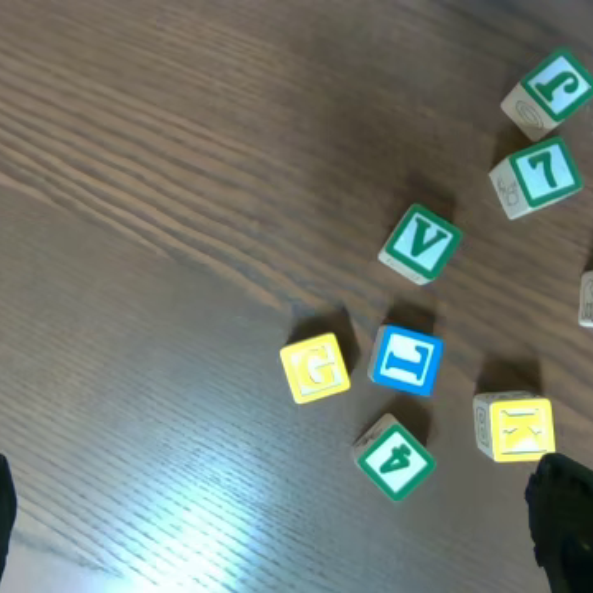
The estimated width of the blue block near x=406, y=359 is 3.2 centimetres.
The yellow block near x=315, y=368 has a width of 3.0 centimetres.
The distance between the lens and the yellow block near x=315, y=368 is 27.6 centimetres.
